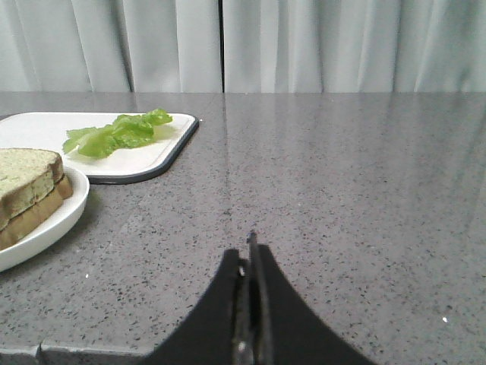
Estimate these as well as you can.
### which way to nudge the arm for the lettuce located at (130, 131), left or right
left

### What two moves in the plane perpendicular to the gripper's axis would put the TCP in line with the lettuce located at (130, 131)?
left: 14.5 cm; down: 4.6 cm

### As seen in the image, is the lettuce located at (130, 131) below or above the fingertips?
above

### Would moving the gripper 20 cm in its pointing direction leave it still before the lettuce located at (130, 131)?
yes

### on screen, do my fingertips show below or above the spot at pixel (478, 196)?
below

